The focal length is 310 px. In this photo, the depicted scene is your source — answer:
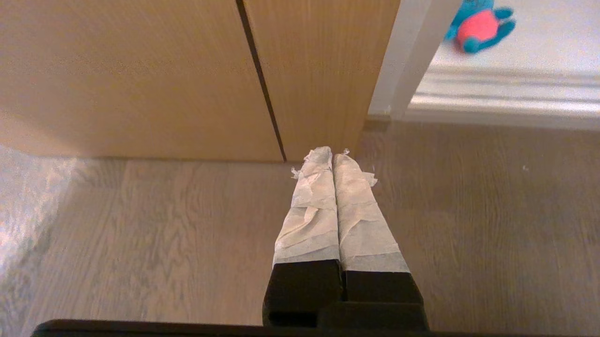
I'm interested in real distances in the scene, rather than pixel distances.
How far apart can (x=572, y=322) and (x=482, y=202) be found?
0.283 meters

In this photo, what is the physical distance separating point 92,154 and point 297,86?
1.943 ft

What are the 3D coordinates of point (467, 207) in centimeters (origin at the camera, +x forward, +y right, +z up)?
(69.4, 38.2, -8.2)

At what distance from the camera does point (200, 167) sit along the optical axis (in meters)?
0.754

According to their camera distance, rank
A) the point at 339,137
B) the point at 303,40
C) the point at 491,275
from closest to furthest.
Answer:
the point at 303,40 < the point at 339,137 < the point at 491,275

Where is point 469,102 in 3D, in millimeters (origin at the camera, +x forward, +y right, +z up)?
(702, 392, 161)

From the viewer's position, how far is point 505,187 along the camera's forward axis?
0.705 m

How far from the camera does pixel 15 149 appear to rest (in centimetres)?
73.9

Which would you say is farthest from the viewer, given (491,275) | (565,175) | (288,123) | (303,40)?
(565,175)

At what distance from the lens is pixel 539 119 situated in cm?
71.8

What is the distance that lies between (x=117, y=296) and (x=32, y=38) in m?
0.548

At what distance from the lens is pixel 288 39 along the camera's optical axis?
1.127ft

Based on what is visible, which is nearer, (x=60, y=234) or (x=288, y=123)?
(x=288, y=123)

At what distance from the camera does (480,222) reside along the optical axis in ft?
2.238

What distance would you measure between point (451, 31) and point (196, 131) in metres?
0.618

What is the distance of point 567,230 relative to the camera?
0.667m

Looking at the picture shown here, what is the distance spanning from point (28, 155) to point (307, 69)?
0.821 meters

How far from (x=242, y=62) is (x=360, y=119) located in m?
0.223

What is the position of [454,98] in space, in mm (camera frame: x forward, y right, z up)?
(707, 360, 172)

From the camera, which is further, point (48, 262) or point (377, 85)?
point (48, 262)

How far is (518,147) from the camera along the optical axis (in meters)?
0.733

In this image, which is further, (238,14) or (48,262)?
(48,262)

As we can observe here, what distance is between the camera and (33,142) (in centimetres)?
68.8
